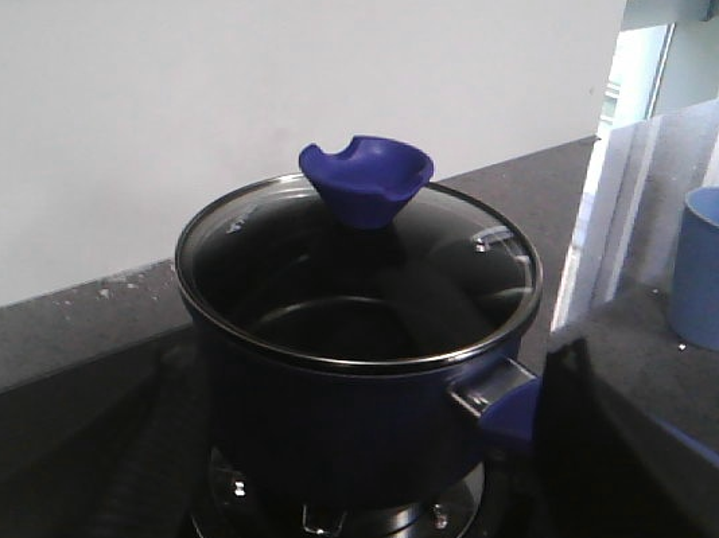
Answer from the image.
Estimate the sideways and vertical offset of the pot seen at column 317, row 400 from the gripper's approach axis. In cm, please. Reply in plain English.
Move 2.1 centimetres left and 8.4 centimetres down.

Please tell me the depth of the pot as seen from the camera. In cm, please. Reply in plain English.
I'd say 25.2 centimetres.

